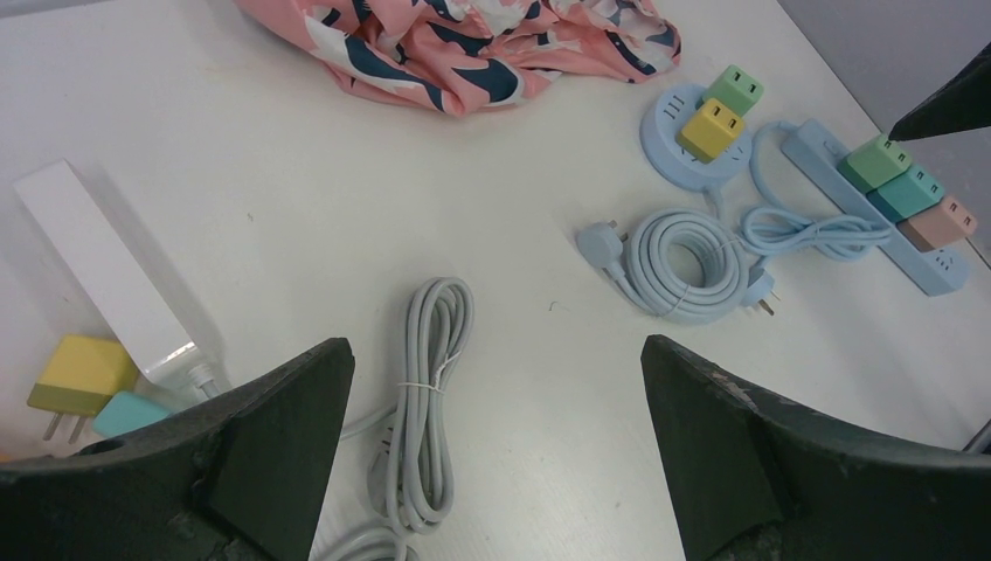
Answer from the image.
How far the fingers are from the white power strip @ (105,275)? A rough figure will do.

28 cm

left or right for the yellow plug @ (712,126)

right

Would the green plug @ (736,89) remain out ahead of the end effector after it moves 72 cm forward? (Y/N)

N

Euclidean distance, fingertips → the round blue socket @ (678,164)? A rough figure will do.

39 cm

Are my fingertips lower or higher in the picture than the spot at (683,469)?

higher

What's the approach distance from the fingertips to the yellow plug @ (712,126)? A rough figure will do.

30 cm

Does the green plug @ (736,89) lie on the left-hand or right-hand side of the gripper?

right

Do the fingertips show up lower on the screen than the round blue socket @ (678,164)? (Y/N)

Y

